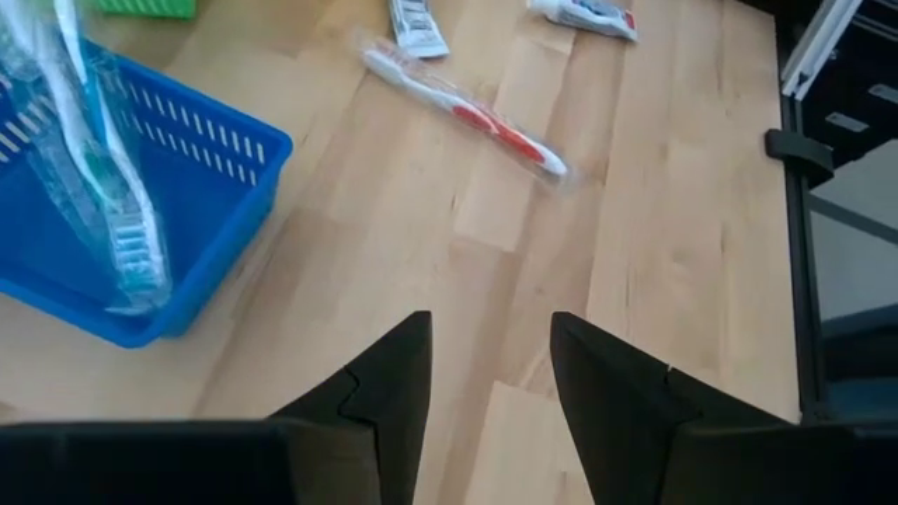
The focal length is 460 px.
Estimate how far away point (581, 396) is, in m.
0.086
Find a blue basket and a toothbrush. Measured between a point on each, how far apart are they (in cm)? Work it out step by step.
Blue basket: pixel (213, 153), depth ~ 24.4 cm
Toothbrush: pixel (385, 61), depth ~ 31.1 cm
Offset across the image ~ 11.4 cm
Depth offset = 31.1 - 24.4 = 6.7 cm
Distance = sqrt(offset across the image**2 + depth offset**2) = sqrt(11.4**2 + 6.7**2) = 13.2 cm
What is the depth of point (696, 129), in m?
0.363
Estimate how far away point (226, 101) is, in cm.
28.4
